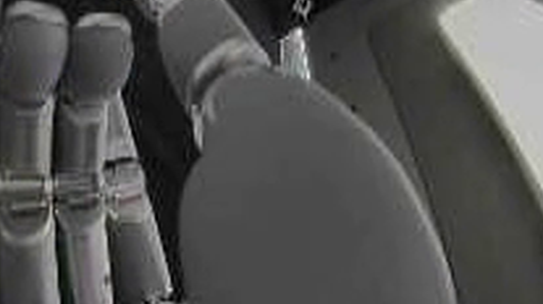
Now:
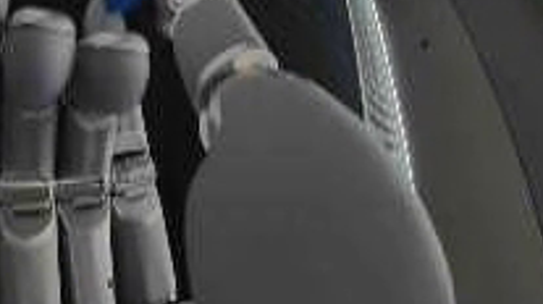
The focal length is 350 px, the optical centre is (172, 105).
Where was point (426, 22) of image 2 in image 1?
[355, 90]
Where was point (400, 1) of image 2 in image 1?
[332, 67]
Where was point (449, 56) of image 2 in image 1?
[375, 124]
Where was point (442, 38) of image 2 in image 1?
[369, 106]
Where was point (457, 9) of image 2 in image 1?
[386, 81]
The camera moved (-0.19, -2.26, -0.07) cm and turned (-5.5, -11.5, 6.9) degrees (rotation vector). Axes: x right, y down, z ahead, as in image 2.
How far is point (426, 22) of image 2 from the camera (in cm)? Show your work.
Same point in image 1: (355, 90)
Lens distortion: too large to triangulate
Depth ≈ 191.5 cm
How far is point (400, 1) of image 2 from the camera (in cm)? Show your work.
Same point in image 1: (332, 67)
Lens distortion: too large to triangulate
Depth ≈ 216.3 cm
